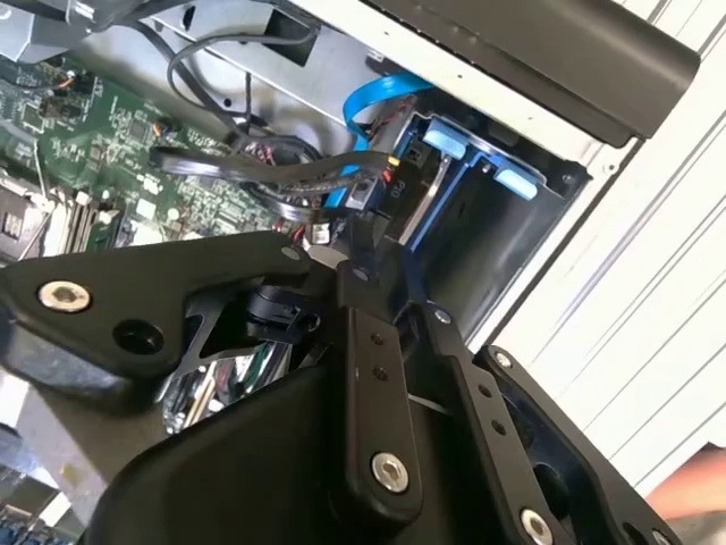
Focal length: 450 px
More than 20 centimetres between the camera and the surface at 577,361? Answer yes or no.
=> Yes.
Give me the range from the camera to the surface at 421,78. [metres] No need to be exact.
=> I'd estimate 0.16 metres.
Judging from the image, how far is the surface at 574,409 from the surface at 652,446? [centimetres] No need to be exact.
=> 8 centimetres
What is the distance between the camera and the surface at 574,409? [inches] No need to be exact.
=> 15 inches, roughly.
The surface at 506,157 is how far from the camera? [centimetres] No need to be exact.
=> The camera is 17 centimetres from the surface at 506,157.
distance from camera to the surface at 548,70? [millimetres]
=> About 146 millimetres.
